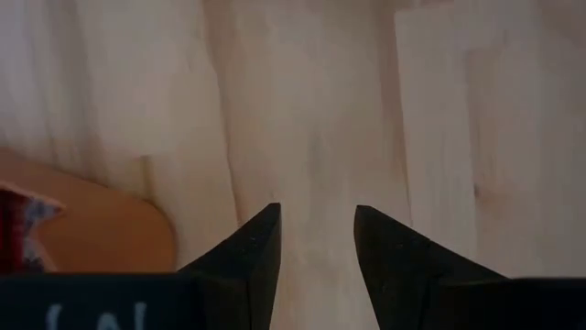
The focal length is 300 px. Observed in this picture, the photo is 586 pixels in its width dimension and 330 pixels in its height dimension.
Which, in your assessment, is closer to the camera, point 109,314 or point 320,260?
point 109,314

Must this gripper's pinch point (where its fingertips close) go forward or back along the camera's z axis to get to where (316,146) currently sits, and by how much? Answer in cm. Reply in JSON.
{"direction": "forward", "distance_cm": 11.9}

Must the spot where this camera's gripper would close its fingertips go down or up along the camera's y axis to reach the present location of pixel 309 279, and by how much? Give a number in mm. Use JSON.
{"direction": "down", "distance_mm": 72}

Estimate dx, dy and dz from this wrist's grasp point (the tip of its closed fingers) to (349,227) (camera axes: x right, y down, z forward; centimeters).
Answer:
(3.2, 2.8, 12.2)

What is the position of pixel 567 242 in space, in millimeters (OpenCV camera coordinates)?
(195, 53, 210)

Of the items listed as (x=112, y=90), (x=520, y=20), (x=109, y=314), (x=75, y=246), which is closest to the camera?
(x=109, y=314)

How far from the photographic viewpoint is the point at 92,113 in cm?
25.0

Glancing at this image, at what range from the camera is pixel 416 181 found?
22.1 cm

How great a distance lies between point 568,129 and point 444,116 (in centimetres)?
8.3

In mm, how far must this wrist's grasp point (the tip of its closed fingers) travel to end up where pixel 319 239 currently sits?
133

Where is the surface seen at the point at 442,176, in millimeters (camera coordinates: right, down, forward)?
(109, 6, 218)

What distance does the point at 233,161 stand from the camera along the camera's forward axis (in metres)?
0.239

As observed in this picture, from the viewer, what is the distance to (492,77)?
0.207 metres

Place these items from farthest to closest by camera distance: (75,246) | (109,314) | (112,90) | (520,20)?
(112,90) > (520,20) > (75,246) > (109,314)

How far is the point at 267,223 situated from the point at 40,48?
29.0cm

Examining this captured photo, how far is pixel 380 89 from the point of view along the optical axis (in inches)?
8.58

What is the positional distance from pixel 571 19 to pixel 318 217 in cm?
22.0

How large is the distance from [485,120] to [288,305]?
0.683 feet

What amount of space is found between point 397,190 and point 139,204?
0.674 feet

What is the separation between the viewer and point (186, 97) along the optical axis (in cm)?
23.8

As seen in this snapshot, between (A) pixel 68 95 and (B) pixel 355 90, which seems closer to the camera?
(B) pixel 355 90

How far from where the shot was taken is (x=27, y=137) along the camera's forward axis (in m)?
0.260

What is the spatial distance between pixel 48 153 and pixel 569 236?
0.421 m

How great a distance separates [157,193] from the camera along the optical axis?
0.250 meters

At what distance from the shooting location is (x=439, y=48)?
210 mm

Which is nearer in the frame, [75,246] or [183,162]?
[75,246]

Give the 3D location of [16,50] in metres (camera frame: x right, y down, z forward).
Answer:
(-0.239, -0.101, 0.253)
